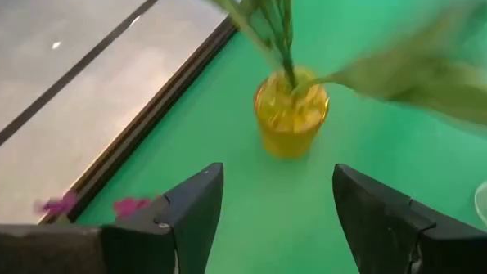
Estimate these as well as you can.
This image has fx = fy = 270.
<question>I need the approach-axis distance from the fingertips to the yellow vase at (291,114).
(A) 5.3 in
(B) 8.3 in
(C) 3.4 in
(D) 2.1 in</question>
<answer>(A)</answer>
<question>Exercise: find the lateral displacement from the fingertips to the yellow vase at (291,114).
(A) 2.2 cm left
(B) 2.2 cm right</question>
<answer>(B)</answer>
